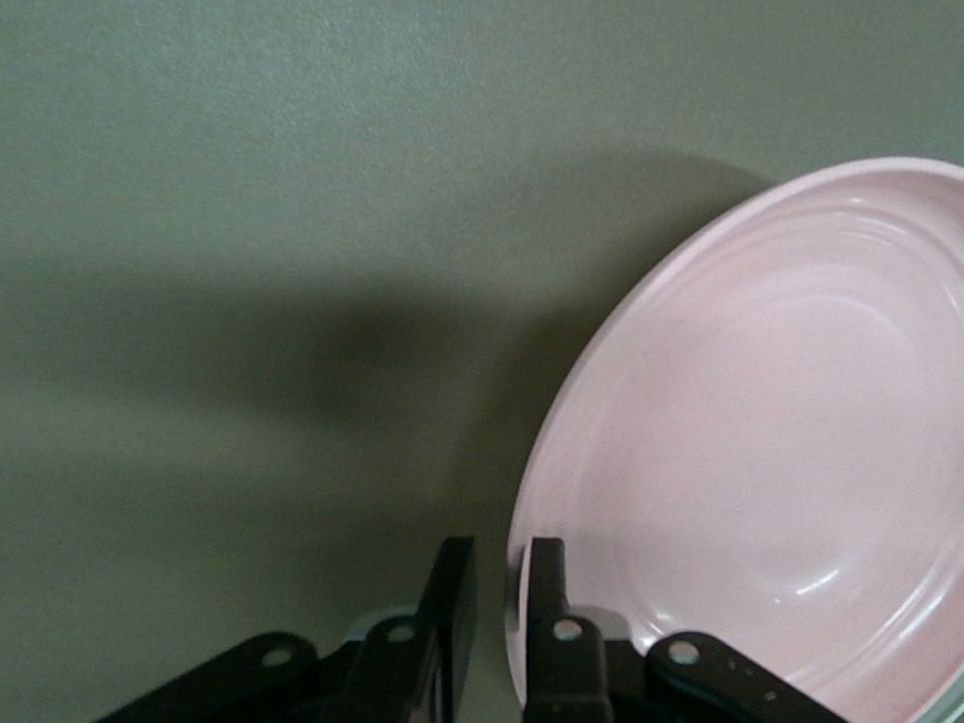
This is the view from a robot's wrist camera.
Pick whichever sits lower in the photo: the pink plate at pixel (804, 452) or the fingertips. The fingertips are lower in the photo.
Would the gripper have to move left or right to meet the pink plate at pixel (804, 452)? Right, as far as I can tell.
